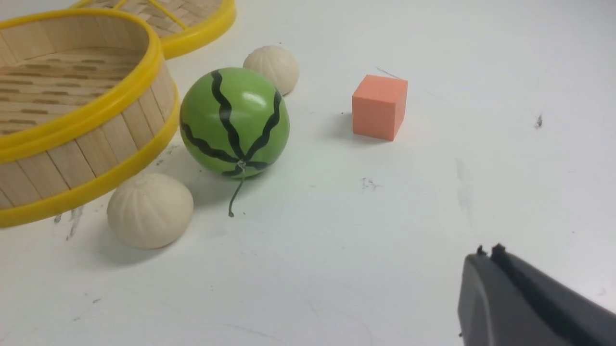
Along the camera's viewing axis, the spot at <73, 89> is 15.0 inches out.
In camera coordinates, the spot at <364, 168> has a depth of 12.5 inches.
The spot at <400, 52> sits 17.2 inches from the camera.
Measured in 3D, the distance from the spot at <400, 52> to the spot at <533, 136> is 6.6 inches.
